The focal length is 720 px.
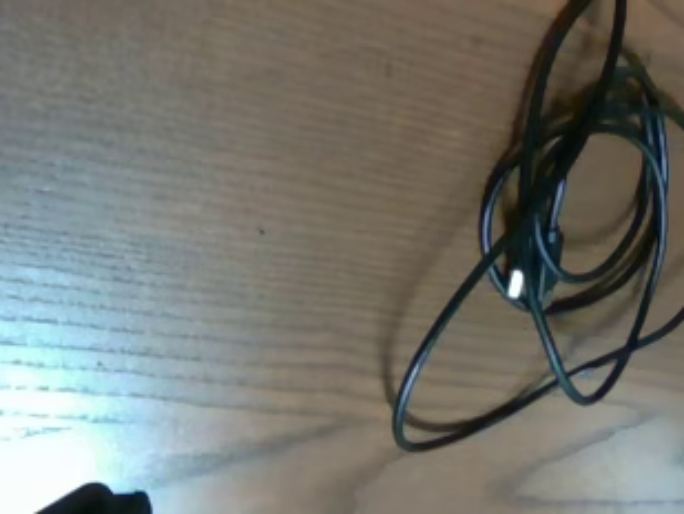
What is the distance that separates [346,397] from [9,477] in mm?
126

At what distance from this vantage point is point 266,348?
281 millimetres

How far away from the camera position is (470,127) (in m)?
0.281

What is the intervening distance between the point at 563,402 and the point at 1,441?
252 millimetres

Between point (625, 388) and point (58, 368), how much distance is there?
279 millimetres

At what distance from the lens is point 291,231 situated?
10.51 inches

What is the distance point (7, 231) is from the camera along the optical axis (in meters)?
0.231

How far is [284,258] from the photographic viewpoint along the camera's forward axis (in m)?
0.270

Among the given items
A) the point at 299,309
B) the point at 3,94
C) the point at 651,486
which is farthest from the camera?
the point at 651,486

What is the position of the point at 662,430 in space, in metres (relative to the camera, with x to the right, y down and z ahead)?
(0.189, 0.102, 0.402)

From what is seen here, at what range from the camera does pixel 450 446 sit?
337mm

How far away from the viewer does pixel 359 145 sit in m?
0.266

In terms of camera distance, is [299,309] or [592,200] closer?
[299,309]

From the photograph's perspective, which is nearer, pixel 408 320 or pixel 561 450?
pixel 408 320

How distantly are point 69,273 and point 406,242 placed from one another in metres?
0.123

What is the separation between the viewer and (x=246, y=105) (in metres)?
0.245

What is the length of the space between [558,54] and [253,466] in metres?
0.209

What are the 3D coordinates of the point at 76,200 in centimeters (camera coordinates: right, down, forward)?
(-8.2, -1.7, 23.5)

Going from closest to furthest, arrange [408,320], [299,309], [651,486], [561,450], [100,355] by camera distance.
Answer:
1. [100,355]
2. [299,309]
3. [408,320]
4. [561,450]
5. [651,486]

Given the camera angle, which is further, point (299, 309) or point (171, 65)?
point (299, 309)

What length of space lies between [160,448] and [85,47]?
0.145m

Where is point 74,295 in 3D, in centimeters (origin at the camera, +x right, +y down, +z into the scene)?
(-8.7, 1.3, 24.5)

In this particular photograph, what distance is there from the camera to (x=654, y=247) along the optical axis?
1.133 feet
